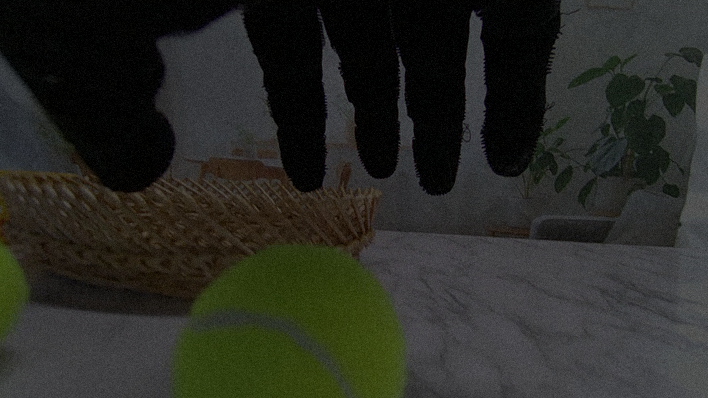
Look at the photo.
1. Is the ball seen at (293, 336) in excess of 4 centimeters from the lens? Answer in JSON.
{"value": true}
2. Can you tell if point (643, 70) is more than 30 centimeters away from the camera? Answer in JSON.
{"value": true}
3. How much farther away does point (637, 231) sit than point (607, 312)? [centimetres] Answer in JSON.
{"value_cm": 42.9}
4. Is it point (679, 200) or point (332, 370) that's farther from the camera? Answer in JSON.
{"value": "point (679, 200)"}
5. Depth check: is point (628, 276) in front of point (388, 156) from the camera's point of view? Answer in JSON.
{"value": false}
